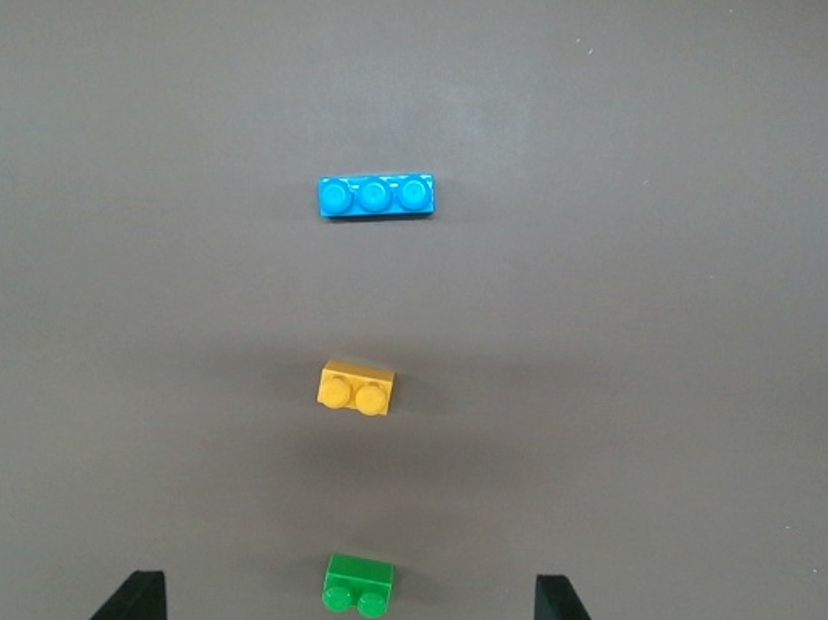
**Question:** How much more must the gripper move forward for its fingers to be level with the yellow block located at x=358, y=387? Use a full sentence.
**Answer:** The axial distance from the jaws to the yellow block located at x=358, y=387 is 15.1in.

